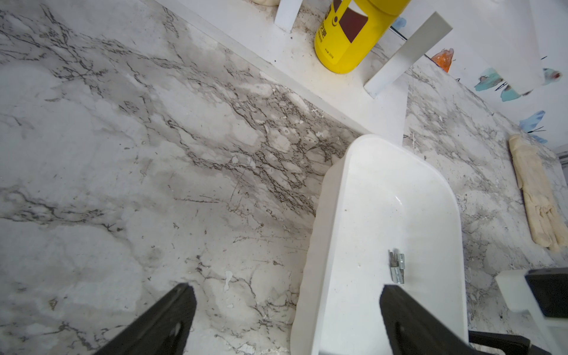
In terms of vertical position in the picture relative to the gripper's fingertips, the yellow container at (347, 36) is further up.
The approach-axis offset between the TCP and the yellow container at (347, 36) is 221 mm.
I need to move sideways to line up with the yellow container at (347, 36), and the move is 72 mm right.
